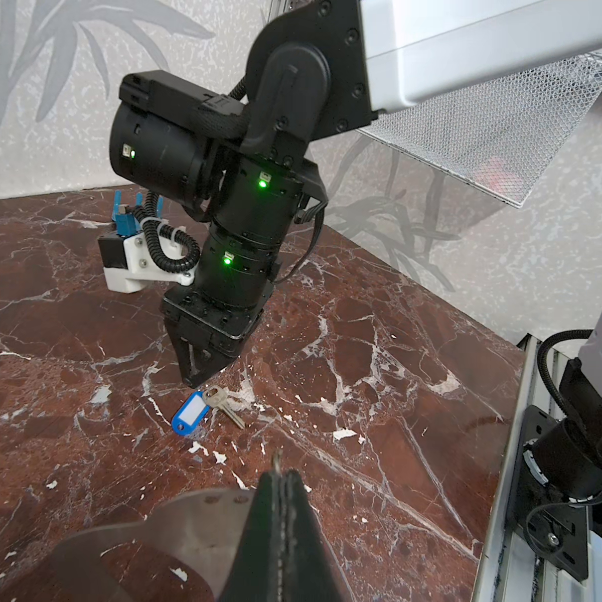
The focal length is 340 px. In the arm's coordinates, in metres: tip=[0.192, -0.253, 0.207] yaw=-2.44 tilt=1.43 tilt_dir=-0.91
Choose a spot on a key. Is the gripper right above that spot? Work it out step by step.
Key: pixel (217, 400)
Spot straight below the gripper: below the picture
Offset right in the picture ≈ -0.012 m
Offset up in the picture ≈ 0.180 m
Picture right, in the arm's axes = (cos(yaw), sin(yaw)) = (cos(-2.44), sin(-2.44)) = (-0.764, -0.645)
Picture up, in the arm's axes = (-sin(yaw), cos(yaw)) = (0.645, -0.764)
Move = offset right × picture right + offset up × picture up = -0.012 × (-0.764, -0.645) + 0.180 × (0.645, -0.764) = (0.125, -0.130) m
New position = tip + move = (0.192, -0.253) + (0.125, -0.130) = (0.317, -0.383) m
Length of the move = √(0.125² + (-0.130)²) = 0.180 m
Lined up (within 0.02 m)? 0.180 ≥ 0.02, so no
